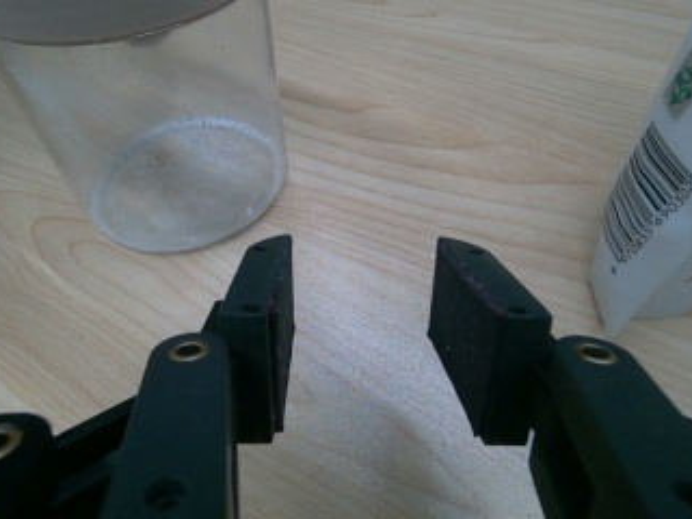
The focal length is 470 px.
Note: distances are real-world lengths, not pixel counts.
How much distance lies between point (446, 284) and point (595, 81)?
0.184 meters

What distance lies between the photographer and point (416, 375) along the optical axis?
0.433 feet

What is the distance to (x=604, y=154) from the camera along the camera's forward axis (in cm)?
19.1

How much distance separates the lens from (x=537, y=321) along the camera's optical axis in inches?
2.84

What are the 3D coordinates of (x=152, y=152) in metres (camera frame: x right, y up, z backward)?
(-0.052, 0.029, -0.125)

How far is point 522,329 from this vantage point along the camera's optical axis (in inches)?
2.85

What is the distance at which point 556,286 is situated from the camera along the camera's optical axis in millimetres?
151

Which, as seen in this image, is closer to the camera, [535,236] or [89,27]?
[89,27]

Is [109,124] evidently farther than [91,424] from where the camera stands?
Yes

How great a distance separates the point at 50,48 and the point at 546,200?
159 millimetres

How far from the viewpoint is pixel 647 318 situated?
0.471 feet

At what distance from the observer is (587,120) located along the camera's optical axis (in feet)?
0.675

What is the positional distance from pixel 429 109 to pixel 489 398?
162mm

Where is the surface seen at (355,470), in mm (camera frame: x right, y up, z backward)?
(2, -52, -116)

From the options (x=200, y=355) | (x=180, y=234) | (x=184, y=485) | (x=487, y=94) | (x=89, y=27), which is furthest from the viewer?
(x=487, y=94)

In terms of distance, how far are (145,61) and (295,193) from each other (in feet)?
0.258

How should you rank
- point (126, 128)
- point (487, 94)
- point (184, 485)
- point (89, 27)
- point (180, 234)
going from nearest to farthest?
point (184, 485) → point (89, 27) → point (126, 128) → point (180, 234) → point (487, 94)

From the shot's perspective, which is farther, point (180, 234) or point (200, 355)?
point (180, 234)

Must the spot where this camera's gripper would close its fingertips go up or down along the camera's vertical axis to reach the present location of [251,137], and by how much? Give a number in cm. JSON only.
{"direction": "up", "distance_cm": 4.4}

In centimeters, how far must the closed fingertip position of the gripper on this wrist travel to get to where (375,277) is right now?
4.0

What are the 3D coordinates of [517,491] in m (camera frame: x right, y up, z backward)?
(0.041, -0.055, -0.113)

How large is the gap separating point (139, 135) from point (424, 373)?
0.328 ft

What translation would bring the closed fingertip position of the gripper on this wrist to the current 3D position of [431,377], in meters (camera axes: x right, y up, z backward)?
(0.020, -0.026, -0.019)

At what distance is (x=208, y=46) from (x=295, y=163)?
0.255 ft

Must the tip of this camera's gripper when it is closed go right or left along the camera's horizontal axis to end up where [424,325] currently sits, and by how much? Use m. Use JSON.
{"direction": "right", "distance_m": 0.020}

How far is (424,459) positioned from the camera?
0.386 ft

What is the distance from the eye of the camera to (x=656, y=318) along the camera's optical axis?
5.66 inches
